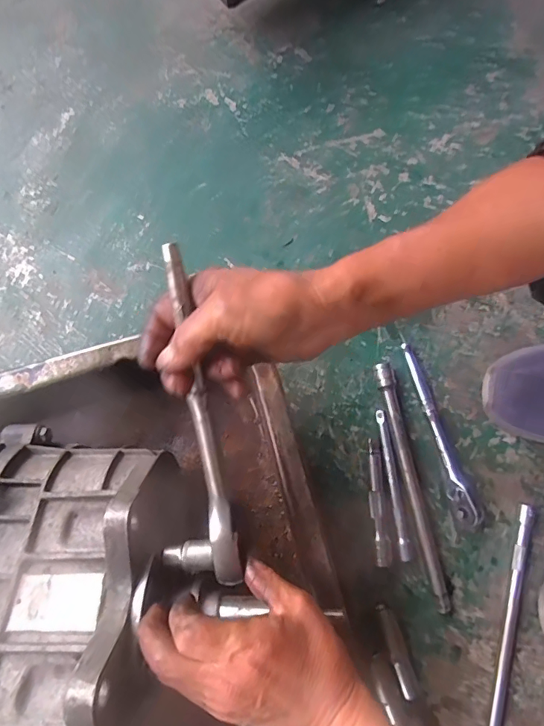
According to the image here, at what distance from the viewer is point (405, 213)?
544 mm

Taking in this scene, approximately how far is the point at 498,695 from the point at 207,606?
31.8 centimetres

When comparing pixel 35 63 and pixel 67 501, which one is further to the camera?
pixel 35 63

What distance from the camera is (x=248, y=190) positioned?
55.1 cm

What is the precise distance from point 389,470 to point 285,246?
0.276 meters

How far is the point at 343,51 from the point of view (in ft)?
1.895

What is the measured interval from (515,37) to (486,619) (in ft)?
2.248

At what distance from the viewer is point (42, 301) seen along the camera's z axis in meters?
0.527

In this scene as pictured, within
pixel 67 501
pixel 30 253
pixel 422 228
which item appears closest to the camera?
pixel 422 228

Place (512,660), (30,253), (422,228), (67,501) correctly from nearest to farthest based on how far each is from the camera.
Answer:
(422,228)
(67,501)
(512,660)
(30,253)

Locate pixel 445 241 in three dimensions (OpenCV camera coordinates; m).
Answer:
(0.107, -0.075, 0.282)

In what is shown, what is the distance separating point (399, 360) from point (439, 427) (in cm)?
8.4

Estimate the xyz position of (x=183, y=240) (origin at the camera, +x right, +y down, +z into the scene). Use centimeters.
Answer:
(-10.4, -14.4, 53.7)

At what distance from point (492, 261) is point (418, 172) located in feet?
1.034

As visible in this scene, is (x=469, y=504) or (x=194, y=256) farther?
(x=194, y=256)

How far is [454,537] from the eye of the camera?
471 millimetres

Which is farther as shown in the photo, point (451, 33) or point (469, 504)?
point (451, 33)

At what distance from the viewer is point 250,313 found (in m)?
0.261

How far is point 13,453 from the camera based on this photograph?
1.232 feet

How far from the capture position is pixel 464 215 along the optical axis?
0.929 ft

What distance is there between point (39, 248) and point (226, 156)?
249 millimetres

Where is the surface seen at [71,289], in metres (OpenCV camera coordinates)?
(-0.231, -0.085, 0.529)

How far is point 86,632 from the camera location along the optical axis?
29.7 cm
